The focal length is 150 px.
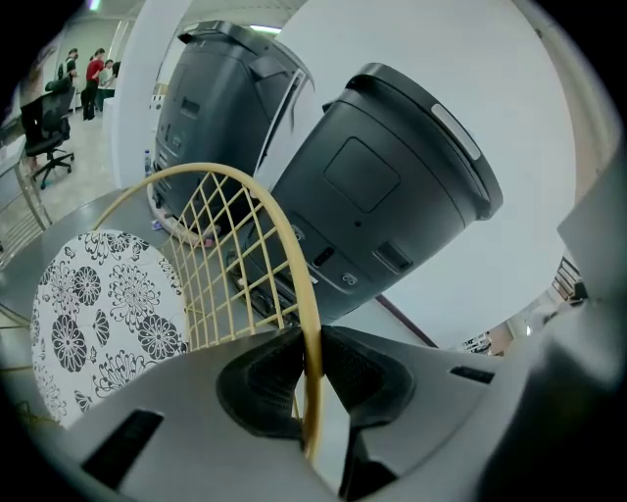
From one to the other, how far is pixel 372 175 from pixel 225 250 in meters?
0.874

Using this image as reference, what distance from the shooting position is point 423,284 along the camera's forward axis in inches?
53.05

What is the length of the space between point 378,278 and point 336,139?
0.422 m

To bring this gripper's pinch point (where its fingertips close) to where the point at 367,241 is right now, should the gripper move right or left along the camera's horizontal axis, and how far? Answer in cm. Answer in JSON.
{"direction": "right", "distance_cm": 14.5}

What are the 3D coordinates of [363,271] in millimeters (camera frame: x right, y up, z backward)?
(161, -60, -455)

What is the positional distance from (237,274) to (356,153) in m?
0.720

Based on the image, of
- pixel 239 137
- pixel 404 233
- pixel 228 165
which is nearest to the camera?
pixel 404 233

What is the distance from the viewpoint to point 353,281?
1.612 feet

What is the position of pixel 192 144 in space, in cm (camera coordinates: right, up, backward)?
(-46.1, 41.3, -39.7)

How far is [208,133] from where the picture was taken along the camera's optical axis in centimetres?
39.0

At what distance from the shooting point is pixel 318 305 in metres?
0.611

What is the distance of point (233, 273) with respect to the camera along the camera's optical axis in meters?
0.714

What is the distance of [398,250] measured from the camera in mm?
386

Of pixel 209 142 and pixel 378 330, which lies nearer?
pixel 209 142

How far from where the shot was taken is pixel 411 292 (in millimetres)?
1433

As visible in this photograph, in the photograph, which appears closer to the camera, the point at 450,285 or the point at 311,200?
the point at 311,200

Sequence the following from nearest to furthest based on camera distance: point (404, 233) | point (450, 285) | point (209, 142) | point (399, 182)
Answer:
point (399, 182), point (404, 233), point (209, 142), point (450, 285)

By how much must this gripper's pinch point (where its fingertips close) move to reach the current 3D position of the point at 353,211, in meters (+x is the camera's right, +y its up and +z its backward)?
(0.096, 0.160, -0.261)

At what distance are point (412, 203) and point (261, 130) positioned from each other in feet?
2.267

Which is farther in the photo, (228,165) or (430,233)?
(228,165)

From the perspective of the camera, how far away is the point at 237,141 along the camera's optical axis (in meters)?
0.500

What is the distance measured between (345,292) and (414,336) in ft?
6.453

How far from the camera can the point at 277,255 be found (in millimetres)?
546

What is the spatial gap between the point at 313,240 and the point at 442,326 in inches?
91.70

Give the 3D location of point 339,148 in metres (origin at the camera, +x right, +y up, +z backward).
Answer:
(0.063, 0.249, -0.310)

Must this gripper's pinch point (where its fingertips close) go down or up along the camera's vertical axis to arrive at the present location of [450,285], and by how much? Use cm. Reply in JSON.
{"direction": "down", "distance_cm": 31.1}

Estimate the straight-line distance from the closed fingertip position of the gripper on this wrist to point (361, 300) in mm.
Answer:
485
